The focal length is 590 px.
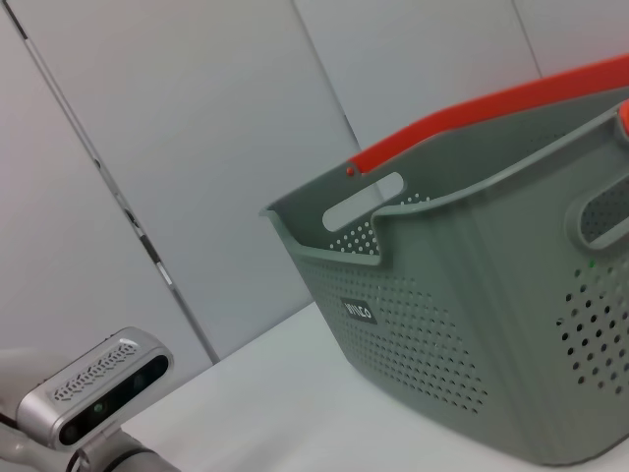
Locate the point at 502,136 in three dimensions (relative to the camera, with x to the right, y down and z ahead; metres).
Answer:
(0.188, -0.104, 0.617)

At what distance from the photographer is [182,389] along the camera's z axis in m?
0.846

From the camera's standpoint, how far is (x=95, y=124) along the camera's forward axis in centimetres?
80.6

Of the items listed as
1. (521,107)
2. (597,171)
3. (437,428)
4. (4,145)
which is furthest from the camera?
(4,145)

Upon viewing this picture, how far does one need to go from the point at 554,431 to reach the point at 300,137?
2.063ft

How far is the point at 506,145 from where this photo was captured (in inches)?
24.28

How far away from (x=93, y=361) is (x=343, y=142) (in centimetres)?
61.0

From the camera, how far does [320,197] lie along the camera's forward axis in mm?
659

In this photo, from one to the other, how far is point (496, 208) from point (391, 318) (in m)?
0.151

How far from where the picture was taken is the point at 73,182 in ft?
2.638

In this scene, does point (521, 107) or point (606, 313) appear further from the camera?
point (521, 107)

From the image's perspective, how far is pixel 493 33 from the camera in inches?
24.13

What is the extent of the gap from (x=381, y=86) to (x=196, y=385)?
1.603 feet

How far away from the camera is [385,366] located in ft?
1.667

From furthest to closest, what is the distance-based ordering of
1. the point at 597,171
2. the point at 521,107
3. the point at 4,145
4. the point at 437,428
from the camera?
1. the point at 4,145
2. the point at 521,107
3. the point at 437,428
4. the point at 597,171

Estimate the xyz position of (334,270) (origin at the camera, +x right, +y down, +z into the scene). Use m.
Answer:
(0.011, 0.028, 0.487)

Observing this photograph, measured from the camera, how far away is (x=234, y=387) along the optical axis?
2.497 ft

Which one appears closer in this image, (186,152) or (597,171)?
(597,171)

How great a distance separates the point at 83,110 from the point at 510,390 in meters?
0.667

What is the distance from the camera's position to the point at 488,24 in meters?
0.612

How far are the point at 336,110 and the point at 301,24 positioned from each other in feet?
0.445

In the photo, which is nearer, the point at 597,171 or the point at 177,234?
the point at 597,171

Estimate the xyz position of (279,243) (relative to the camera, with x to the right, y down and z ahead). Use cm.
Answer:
(-6.3, 0.9, 90.9)
